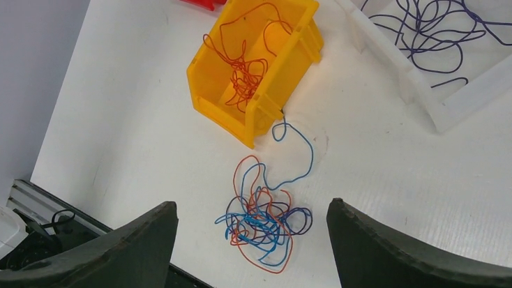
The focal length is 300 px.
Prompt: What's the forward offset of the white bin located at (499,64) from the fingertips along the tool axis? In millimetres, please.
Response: 168

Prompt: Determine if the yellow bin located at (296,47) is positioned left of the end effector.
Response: No.

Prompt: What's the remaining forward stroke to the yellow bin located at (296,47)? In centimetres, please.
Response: 24.7

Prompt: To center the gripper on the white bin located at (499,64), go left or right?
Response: right

